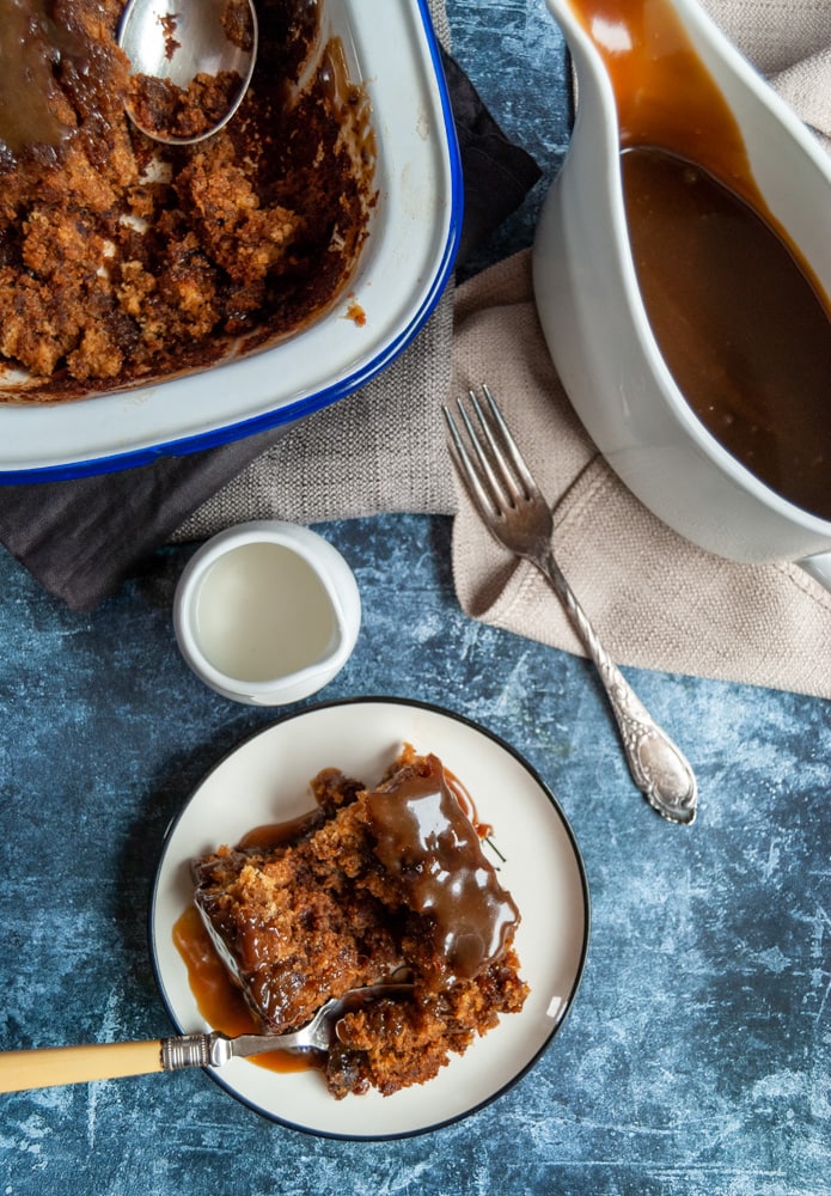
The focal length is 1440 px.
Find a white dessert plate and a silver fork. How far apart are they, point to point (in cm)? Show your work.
White dessert plate: pixel (520, 871), depth ~ 55.4 cm
Silver fork: pixel (533, 543), depth ~ 55.3 cm
Offset in the image plane ~ 12.6 cm
Depth offset = 55.4 - 55.3 = 0.1 cm
Total distance = sqrt(offset in the image plane**2 + depth offset**2) = sqrt(12.6**2 + 0.1**2) = 12.6 cm
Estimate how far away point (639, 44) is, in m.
0.464
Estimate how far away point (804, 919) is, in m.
0.580
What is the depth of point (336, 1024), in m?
0.544
